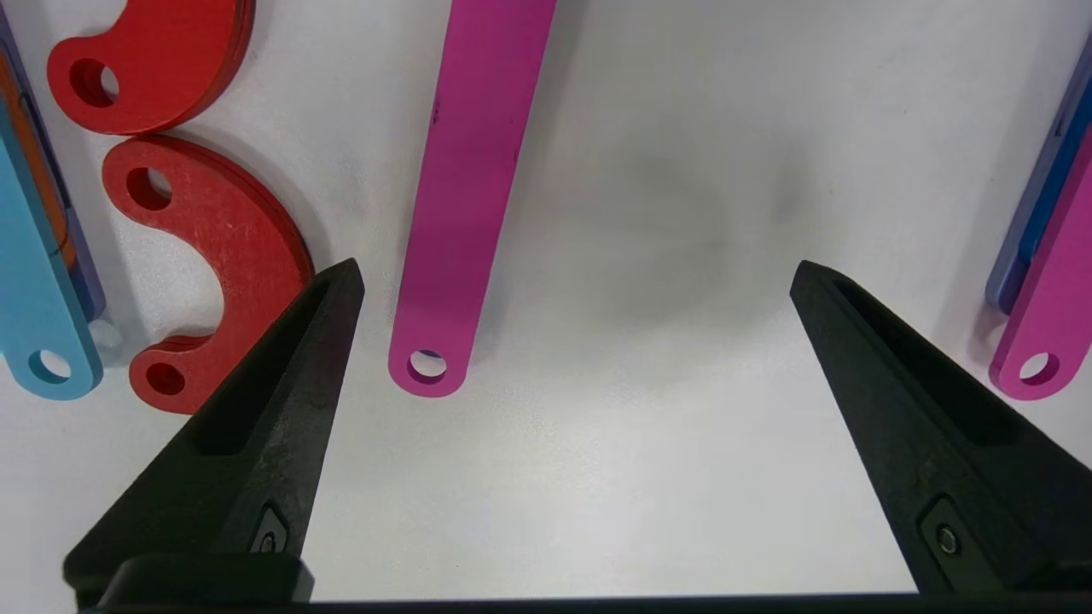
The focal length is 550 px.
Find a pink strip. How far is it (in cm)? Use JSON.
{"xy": [469, 196], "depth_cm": 12.2}
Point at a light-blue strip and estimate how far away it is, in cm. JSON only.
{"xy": [34, 281], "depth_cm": 12.7}
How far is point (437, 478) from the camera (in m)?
0.163
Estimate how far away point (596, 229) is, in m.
0.135
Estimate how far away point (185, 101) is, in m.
0.116
